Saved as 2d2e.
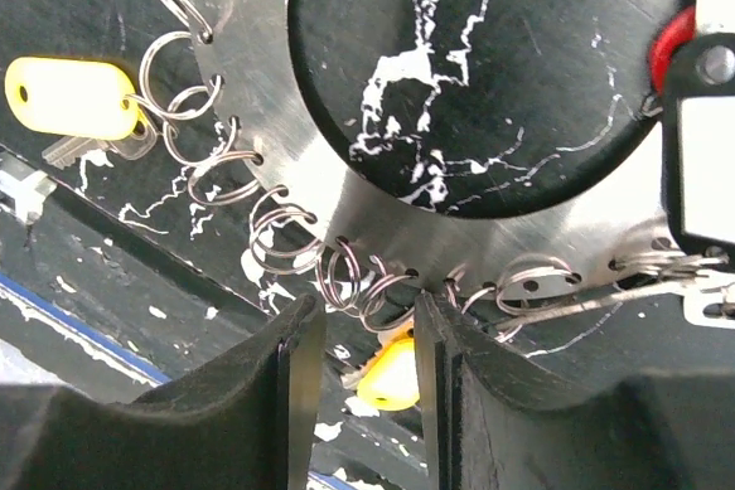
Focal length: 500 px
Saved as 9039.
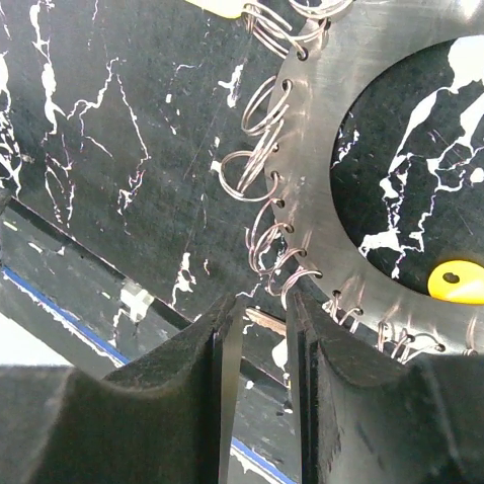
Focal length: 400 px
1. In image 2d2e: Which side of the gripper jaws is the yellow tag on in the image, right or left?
left
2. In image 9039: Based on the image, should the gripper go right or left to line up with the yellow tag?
right
